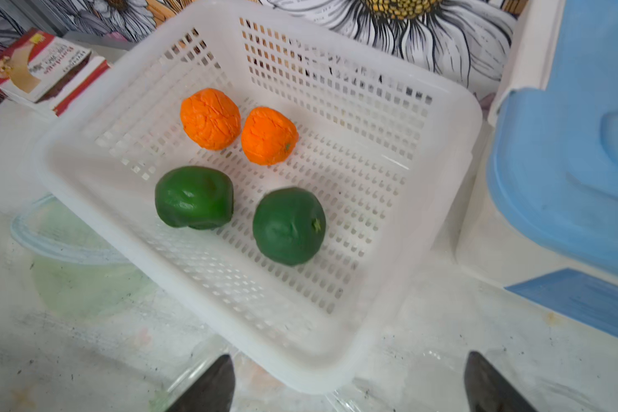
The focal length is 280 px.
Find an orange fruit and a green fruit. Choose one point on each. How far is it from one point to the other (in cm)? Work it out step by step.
Orange fruit: at (209, 110), depth ≈ 32.8 cm
Green fruit: at (289, 223), depth ≈ 25.2 cm
Difference in the image plane ≈ 16.2 cm
Depth difference = 32.8 − 25.2 = 7.6 cm
Total distance = √(difference in the image plane² + depth difference²) = √(16.2² + 7.6²) = 17.9 cm
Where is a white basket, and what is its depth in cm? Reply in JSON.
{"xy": [386, 122], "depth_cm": 32.4}
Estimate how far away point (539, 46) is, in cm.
17.8
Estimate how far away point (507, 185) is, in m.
0.14
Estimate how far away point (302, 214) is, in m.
0.26
